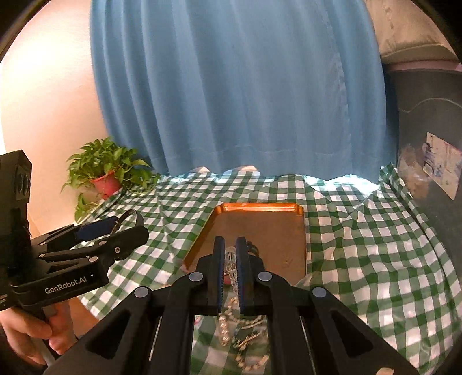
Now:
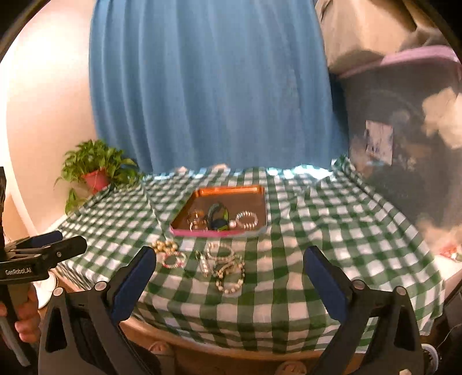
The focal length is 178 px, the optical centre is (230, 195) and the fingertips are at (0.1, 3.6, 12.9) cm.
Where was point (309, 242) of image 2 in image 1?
[354, 305]
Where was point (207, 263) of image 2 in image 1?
[228, 327]
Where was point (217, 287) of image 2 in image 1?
[237, 363]
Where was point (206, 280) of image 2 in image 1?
[224, 350]
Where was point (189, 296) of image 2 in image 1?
[203, 366]
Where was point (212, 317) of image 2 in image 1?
out of view
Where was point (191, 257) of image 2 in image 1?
[208, 314]
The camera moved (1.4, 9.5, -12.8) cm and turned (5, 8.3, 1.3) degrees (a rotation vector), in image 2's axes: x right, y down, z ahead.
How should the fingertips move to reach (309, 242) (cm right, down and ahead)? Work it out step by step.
Same point in image 1: (354, 305)
Lens distortion: too large to triangulate
Depth ≈ 33.1 cm
Right of the camera ≈ 16.3 cm
Down from the camera ≈ 9.6 cm
From the fingertips = (right, down, depth) − fingertips = (16.3, 9.6, 33.1) − (0.1, 3.6, 12.9) = (16.2, 6.0, 20.2) cm
Between the fingers? no
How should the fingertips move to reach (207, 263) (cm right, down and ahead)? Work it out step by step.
Same point in image 1: (228, 327)
Lens distortion: too large to triangulate
Depth ≈ 33.7 cm
Right of the camera ≈ -4.5 cm
Down from the camera ≈ 13.6 cm
From the fingertips = (right, down, depth) − fingertips = (-4.5, 13.6, 33.7) − (0.1, 3.6, 12.9) = (-4.6, 10.0, 20.8) cm
Between the fingers? no
